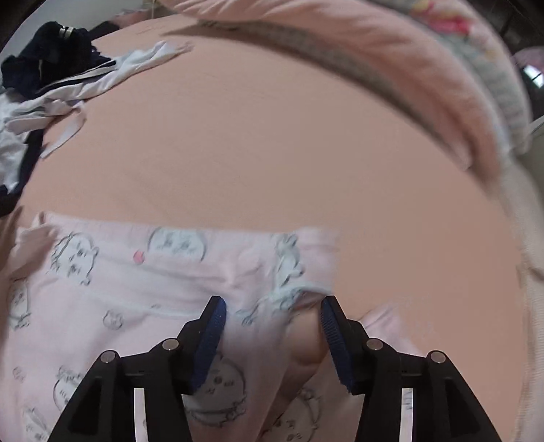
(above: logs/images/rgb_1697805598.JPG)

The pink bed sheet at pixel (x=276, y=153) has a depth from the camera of 19.7 cm.
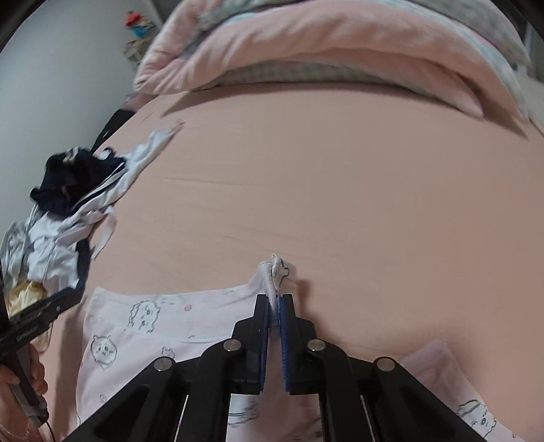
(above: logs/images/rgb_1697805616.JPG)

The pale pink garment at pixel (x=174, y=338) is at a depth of 15.2 cm.
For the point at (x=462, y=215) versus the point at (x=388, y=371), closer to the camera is the point at (x=388, y=371).
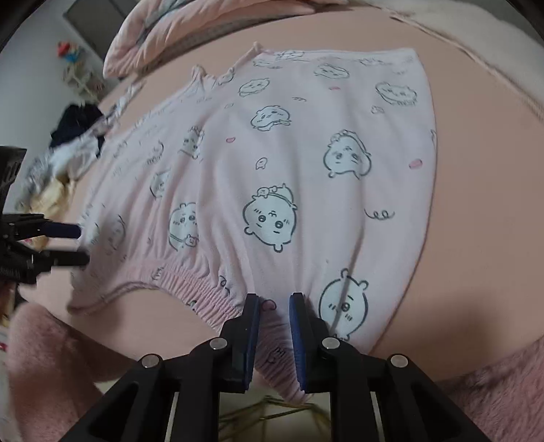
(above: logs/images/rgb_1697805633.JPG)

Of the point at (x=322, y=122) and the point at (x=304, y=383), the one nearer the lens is the point at (x=304, y=383).
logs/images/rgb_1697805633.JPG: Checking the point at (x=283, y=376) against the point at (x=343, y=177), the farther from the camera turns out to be the point at (x=343, y=177).
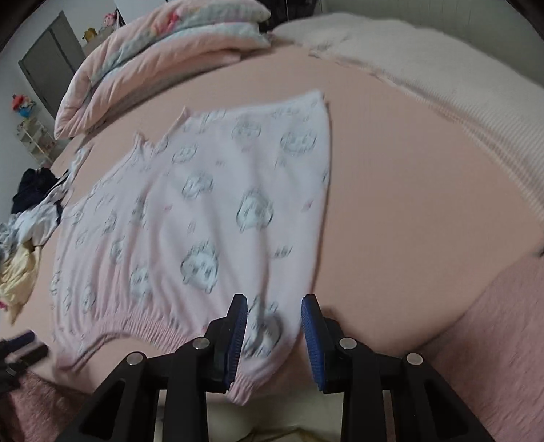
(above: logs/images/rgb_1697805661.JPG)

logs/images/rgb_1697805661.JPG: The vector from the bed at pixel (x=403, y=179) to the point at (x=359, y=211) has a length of 6.5 cm.
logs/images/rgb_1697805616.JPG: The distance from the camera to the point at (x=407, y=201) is 17.5 cm.
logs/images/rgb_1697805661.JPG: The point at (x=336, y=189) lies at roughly 21.4 cm from the camera.
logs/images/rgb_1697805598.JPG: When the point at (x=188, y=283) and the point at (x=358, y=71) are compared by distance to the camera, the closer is the point at (x=188, y=283).
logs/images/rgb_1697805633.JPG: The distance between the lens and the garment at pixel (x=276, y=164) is 17.4 cm.
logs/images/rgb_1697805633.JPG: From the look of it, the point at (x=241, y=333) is 8.6 cm from the camera.
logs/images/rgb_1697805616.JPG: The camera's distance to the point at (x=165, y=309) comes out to 17.6 cm.
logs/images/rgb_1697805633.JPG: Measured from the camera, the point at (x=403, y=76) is 19.6 cm away.
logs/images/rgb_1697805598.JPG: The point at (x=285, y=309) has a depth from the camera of 11.0 cm.
